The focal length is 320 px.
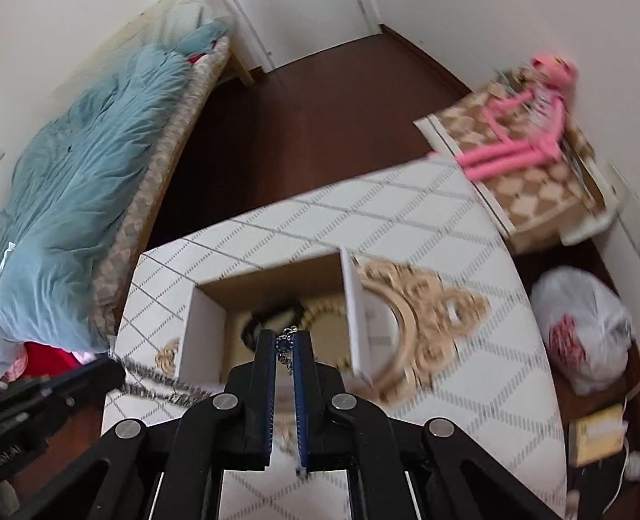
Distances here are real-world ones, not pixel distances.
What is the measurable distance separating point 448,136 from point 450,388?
68.5 cm

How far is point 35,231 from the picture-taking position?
457 millimetres

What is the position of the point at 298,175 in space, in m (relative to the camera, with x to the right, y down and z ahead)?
(-0.083, -0.338, 1.231)

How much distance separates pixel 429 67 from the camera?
4.596 ft

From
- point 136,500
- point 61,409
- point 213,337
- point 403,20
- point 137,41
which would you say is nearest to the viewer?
point 136,500

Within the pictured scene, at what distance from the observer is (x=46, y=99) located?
5.241 ft

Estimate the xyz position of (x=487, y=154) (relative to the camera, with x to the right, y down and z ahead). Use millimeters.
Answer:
(403, -245, 644)

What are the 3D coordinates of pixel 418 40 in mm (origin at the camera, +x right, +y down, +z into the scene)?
(579, -1194, 1375)

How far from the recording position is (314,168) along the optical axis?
1.222 metres

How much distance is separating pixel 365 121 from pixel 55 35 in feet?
7.834

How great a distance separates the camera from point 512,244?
56.5cm

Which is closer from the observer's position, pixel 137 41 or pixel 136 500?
pixel 136 500

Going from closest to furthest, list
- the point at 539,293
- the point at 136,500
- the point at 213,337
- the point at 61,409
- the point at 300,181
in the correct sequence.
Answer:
the point at 136,500, the point at 61,409, the point at 213,337, the point at 539,293, the point at 300,181

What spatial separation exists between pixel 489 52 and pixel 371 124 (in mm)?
619

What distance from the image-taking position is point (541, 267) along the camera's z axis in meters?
0.673

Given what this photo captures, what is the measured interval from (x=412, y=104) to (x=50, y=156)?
6.610ft

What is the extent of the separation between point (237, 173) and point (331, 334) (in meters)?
1.231

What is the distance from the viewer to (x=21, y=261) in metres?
0.414

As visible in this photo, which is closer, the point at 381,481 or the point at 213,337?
the point at 381,481

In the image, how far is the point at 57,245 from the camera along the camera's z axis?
0.454 meters

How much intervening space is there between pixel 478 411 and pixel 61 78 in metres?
2.970

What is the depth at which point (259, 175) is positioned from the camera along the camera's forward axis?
1319mm

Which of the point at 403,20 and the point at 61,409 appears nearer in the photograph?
the point at 61,409
